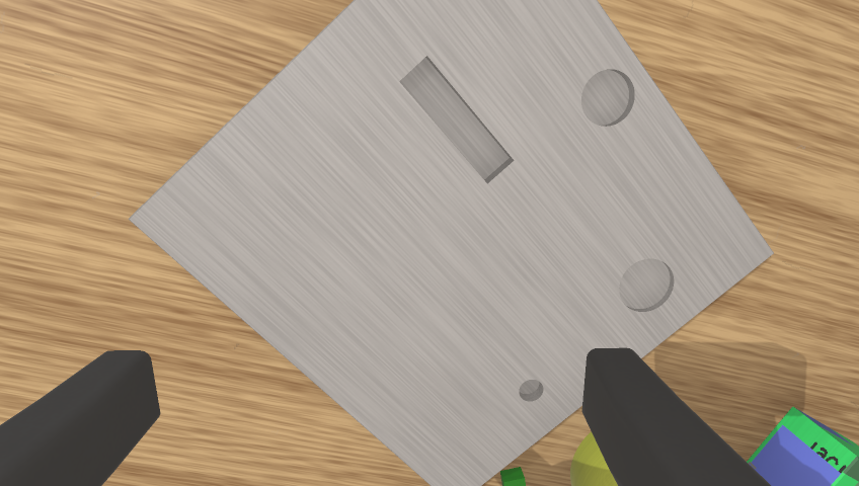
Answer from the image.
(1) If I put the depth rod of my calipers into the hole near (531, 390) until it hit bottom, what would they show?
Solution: 0.6 centimeters.
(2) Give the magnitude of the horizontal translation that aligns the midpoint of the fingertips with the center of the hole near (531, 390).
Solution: 10.3 centimeters.
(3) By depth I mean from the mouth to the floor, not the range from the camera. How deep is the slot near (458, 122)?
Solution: 0.8 centimeters.
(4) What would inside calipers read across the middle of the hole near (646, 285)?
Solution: 2.5 centimeters.
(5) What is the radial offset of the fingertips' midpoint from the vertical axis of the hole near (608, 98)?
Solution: 10.8 centimeters.
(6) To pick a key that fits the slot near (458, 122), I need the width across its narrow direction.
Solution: 1.4 centimeters.
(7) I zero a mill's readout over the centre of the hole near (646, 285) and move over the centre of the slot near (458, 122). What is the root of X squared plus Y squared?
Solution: 11.0 centimeters.
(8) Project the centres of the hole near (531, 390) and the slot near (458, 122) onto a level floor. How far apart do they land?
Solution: 12.5 centimeters.
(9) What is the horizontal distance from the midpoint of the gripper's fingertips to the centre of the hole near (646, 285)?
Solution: 12.2 centimeters.
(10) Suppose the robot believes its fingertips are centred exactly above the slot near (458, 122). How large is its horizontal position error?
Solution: 5.6 centimeters.
